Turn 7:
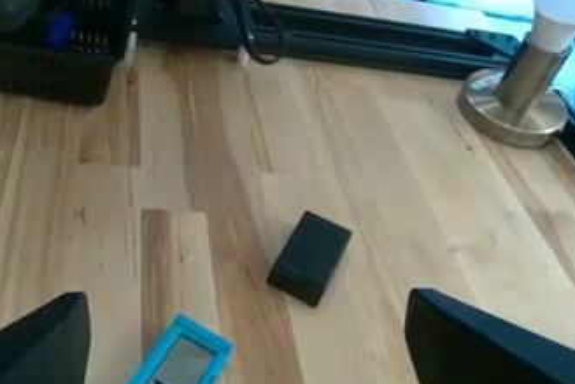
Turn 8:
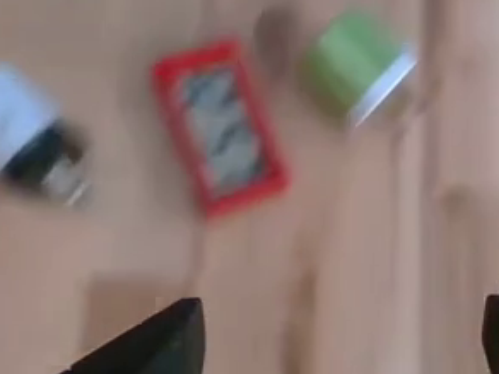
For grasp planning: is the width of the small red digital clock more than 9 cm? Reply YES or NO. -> NO
